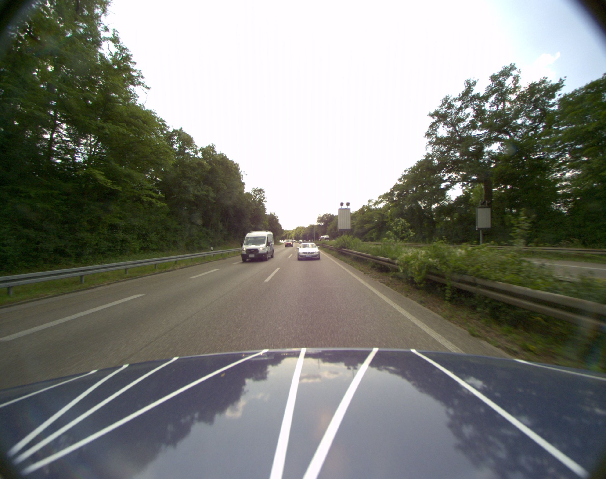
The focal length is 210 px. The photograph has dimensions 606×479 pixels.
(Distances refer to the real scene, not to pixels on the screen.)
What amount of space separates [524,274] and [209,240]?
2819 cm

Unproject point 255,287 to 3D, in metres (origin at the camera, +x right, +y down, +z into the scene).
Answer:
(-1.81, 1.68, 7.87)

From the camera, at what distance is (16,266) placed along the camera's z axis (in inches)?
342

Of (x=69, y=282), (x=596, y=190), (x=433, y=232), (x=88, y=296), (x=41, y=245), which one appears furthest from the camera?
(x=433, y=232)

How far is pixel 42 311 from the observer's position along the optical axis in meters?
5.83

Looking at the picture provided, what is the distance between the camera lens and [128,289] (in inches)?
329

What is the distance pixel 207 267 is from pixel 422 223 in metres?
35.9

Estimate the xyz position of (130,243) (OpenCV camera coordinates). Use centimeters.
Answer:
(-1193, 9, 1461)

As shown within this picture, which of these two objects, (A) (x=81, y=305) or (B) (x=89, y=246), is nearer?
(A) (x=81, y=305)

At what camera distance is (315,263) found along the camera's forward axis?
14164 millimetres

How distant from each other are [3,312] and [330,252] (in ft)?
68.1

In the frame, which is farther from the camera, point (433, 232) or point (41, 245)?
point (433, 232)

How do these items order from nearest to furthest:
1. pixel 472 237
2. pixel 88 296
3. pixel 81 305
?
1. pixel 81 305
2. pixel 88 296
3. pixel 472 237

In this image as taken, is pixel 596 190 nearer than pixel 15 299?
No

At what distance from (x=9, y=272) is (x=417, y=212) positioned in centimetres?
4291

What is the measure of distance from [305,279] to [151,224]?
14684 mm

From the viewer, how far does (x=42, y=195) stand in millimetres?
8579

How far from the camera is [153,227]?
1663 cm

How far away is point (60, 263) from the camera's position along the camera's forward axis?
1020cm

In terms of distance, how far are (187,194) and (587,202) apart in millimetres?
34155

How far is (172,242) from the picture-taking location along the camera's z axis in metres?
19.2

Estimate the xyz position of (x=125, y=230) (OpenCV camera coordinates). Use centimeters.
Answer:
(-1224, -79, 1458)

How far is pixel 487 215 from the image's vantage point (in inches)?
869
